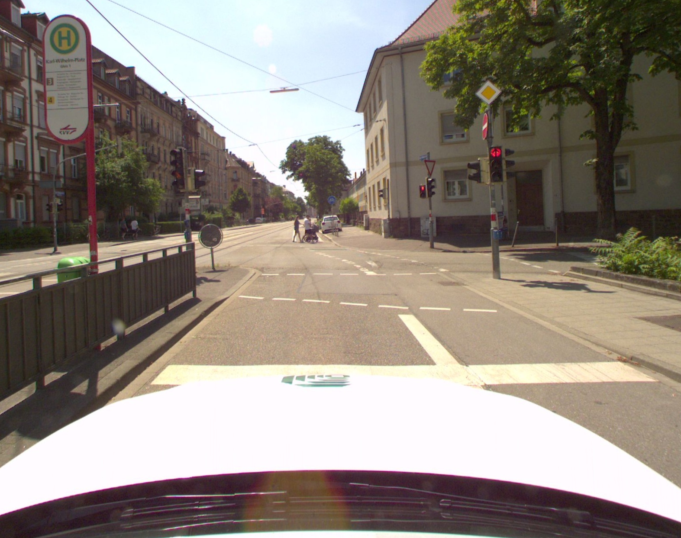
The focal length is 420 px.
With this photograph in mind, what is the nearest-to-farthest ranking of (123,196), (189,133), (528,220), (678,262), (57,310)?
(57,310), (678,262), (528,220), (123,196), (189,133)

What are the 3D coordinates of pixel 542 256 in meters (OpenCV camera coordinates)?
(6.33, -0.46, 13.86)

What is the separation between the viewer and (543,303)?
290 inches

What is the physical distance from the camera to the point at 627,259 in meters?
8.63

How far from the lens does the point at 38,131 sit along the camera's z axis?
1193 inches

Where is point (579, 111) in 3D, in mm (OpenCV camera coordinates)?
(10929, -7199, 19432)

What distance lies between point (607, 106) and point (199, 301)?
1626cm

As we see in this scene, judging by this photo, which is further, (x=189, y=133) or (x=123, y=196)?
(x=189, y=133)

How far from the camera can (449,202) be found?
22.4 m

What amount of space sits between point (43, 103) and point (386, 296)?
20.4 feet

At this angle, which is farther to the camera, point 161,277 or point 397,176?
point 397,176

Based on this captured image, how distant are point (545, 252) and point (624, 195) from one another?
6743 millimetres

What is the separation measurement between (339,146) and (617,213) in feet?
154

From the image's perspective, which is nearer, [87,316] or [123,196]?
[87,316]

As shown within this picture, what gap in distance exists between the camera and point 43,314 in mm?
3488

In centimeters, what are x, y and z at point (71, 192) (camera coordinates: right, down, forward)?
(-2403, -664, 3521)

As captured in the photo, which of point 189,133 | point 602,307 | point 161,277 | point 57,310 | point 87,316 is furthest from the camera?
point 189,133

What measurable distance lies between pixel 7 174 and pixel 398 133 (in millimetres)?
27323

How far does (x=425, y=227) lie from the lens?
2260cm

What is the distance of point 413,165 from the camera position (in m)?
22.7

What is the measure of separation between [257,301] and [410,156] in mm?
17074

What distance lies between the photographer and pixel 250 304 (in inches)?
296

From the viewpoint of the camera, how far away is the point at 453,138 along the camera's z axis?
72.2ft
